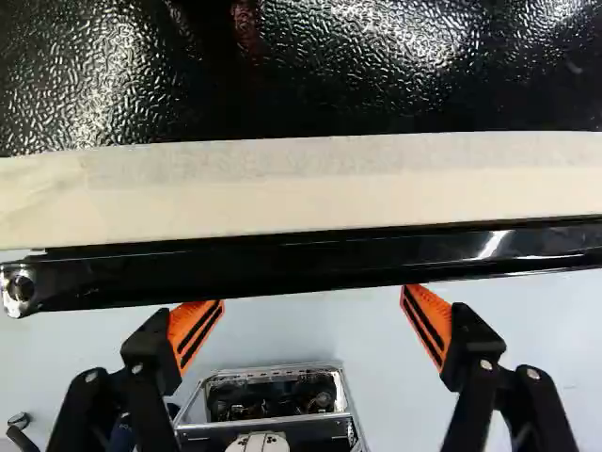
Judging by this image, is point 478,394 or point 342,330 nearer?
point 478,394

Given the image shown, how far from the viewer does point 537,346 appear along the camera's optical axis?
1.021m

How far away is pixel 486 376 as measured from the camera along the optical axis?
0.099 meters

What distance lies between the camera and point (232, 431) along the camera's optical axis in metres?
0.605

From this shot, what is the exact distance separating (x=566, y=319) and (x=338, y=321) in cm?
109.8

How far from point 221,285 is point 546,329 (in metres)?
1.511

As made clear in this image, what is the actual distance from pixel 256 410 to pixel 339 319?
0.436 meters

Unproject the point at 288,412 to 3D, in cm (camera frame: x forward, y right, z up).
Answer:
(79.0, -7.9, -62.6)

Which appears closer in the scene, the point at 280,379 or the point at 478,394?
the point at 478,394

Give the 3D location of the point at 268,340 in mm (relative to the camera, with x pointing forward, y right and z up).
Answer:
(926, -173, -431)

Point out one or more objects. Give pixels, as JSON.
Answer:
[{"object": "pale strip", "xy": [301, 184]}]

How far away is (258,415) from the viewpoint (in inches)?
30.54

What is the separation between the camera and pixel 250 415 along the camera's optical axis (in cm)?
77.6

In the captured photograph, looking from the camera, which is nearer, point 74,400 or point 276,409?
point 74,400

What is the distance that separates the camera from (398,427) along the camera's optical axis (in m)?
0.983

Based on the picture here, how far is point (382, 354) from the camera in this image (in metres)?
0.959

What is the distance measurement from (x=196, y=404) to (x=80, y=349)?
0.563 meters

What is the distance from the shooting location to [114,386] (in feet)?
0.335
